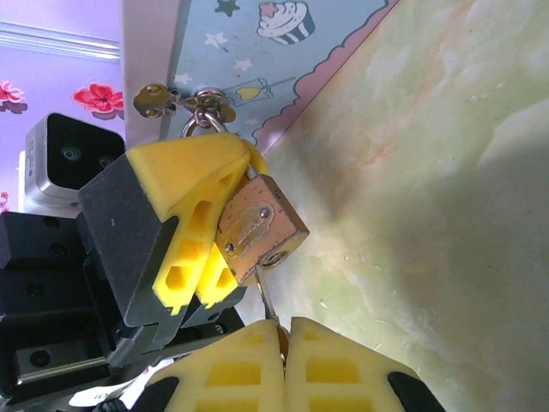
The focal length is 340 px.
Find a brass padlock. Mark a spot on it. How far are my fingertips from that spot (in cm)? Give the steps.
Where the fingertips would meet: pixel (283, 337), depth ≈ 9.3 cm
Brass padlock: pixel (262, 227), depth ≈ 10.9 cm
Forward = object depth - fingertip depth = 10.9 - 9.3 = 1.6 cm
Right of the fingertips ≈ -0.7 cm
Down from the fingertips ≈ -3.0 cm
Distance = sqrt(forward^2 + right^2 + down^2) = sqrt(1.6^2 + (-0.7)^2 + (-3.0)^2) = 3.5 cm
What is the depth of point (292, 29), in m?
0.103
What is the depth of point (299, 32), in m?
0.105
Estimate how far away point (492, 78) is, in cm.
7.1
